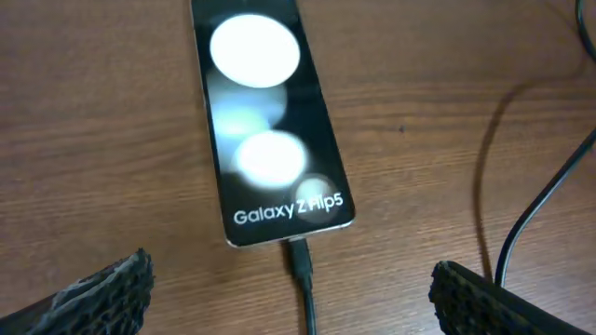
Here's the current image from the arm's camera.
The separation between the fingertips and the phone located at <265, 121> measures 10.2 cm.
